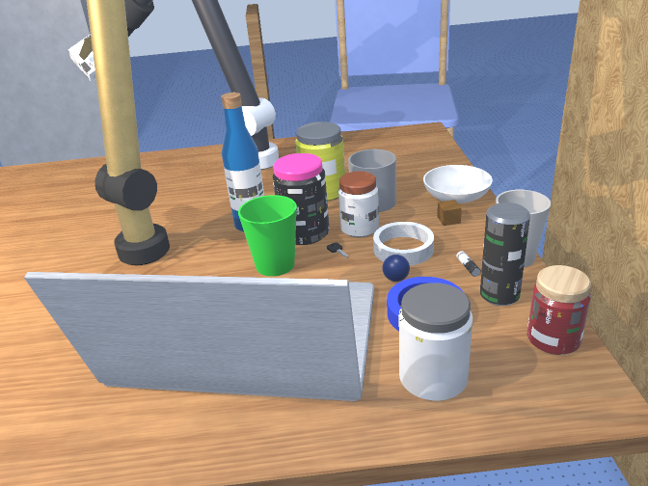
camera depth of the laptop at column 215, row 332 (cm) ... 60.2
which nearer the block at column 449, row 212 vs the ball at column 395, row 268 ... ball
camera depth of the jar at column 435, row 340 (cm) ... 60.9
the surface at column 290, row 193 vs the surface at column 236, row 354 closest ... surface at column 236, row 354
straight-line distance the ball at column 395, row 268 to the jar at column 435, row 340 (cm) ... 23.5
